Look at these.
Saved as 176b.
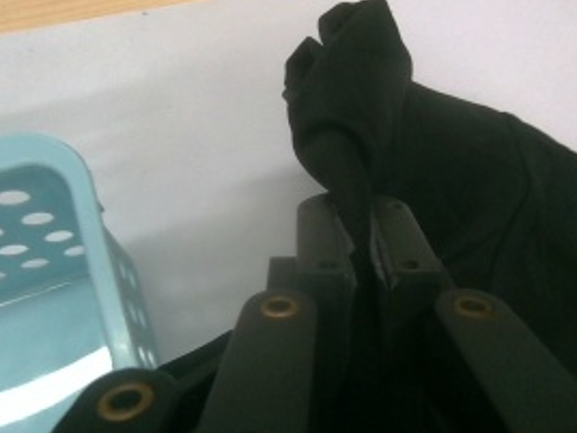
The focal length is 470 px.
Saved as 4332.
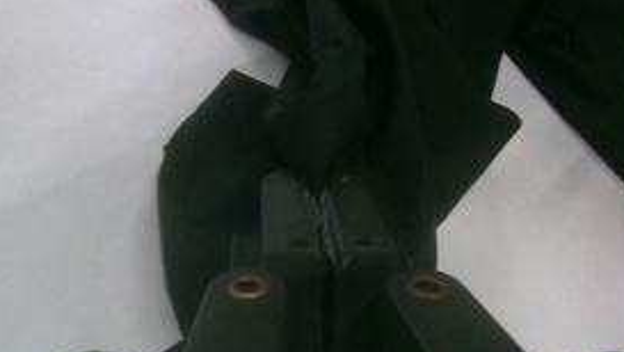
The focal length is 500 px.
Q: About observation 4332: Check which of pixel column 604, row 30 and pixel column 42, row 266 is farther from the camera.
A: pixel column 604, row 30
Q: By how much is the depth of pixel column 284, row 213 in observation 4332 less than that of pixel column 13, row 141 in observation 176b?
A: 3.2 centimeters
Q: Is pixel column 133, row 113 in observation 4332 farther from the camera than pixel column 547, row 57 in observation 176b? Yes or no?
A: no
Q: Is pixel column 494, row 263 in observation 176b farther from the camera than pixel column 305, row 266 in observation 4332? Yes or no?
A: yes
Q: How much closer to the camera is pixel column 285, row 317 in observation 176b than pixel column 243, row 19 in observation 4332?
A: 12.1 centimeters
